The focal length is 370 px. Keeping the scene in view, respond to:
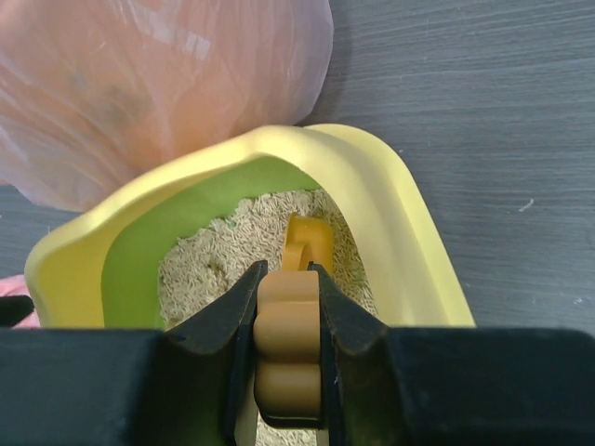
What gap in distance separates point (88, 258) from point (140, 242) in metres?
0.05

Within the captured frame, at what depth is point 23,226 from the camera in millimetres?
490

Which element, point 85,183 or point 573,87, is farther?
point 573,87

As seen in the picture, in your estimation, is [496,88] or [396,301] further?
[496,88]

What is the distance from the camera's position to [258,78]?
228 millimetres

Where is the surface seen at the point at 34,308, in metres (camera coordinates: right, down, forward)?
(-0.185, 0.059, 0.259)

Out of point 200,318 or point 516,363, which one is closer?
point 516,363

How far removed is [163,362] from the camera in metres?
0.04

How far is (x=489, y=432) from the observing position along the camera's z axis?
0.03 meters

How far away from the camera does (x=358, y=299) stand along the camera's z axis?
0.29m

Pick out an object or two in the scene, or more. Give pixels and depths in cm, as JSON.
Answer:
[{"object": "handle", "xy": [289, 321], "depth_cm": 10.9}]

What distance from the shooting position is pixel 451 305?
203 mm

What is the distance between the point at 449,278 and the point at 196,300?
0.22 metres

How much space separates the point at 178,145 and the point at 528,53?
0.878 ft

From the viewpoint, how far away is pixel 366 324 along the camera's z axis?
0.275ft

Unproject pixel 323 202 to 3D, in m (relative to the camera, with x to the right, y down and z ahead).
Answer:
(0.026, -0.021, 0.307)

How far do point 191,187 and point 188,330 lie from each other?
21.8cm

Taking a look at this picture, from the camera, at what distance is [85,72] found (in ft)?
0.53
